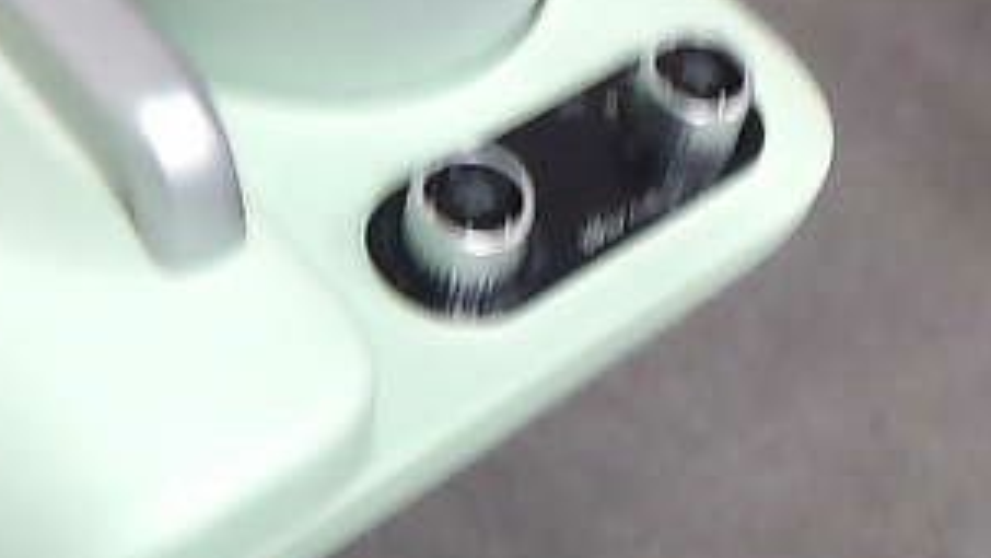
Any idea how wide the small knob seen at (470, 201) is? Say it as you would aloud.
Answer:
thirty-two millimetres
How far does the camera sit from the small knob seen at (470, 201)? Say it as you would aloud.
Answer:
three hundred eighty-one millimetres
